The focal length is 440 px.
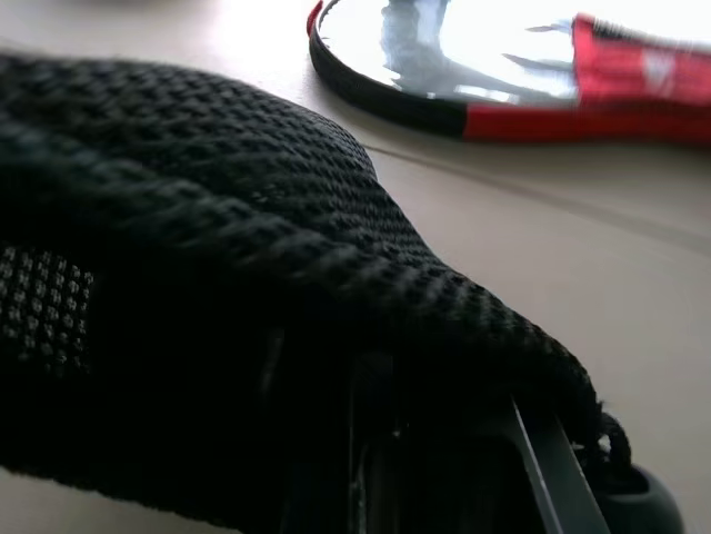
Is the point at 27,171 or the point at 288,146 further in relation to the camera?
the point at 288,146

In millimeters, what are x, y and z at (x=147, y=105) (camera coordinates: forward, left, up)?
(66, 31, 24)

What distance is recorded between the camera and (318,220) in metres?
0.065

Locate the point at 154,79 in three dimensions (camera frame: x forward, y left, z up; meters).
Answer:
(0.072, 0.033, 0.031)

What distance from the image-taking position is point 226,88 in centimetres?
8.0

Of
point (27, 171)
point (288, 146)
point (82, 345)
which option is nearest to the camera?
point (27, 171)

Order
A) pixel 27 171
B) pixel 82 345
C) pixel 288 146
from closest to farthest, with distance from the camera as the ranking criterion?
pixel 27 171 → pixel 288 146 → pixel 82 345

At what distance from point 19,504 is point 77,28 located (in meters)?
0.301

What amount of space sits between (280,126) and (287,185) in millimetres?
18

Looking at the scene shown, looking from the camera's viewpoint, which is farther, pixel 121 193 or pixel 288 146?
pixel 288 146

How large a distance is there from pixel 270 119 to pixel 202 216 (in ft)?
0.103

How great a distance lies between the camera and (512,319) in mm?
72

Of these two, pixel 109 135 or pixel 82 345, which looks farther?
pixel 82 345

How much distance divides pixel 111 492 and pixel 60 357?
0.038 m

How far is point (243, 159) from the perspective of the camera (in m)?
0.066

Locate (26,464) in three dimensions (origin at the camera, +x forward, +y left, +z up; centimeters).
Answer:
(11.1, 8.3, -5.0)

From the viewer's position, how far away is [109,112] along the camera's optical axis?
0.062 m

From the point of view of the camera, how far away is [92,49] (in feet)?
0.881

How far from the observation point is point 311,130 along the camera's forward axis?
87 millimetres

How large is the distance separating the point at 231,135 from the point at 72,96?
22mm

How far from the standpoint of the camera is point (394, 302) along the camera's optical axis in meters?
0.060

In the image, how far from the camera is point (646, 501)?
64 mm
